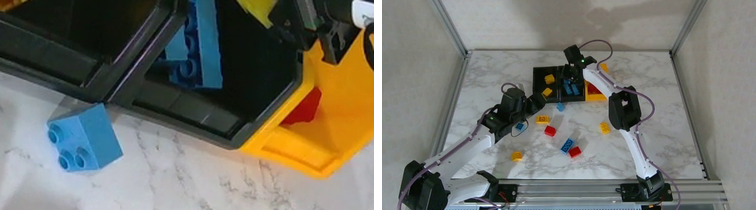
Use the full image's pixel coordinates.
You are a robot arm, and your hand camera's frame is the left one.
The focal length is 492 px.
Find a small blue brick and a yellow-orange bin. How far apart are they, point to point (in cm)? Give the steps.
Small blue brick: pixel (84, 137), depth ≈ 26.0 cm
Yellow-orange bin: pixel (336, 124), depth ≈ 41.6 cm
Difference in the image plane ≈ 20.3 cm
Depth difference = 41.6 - 26.0 = 15.6 cm
Straight-line distance = √(difference in the image plane² + depth difference²) = √(20.3² + 15.6²) = 25.6 cm
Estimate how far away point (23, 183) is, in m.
0.27
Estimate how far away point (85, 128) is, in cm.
25.8
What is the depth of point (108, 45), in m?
0.26
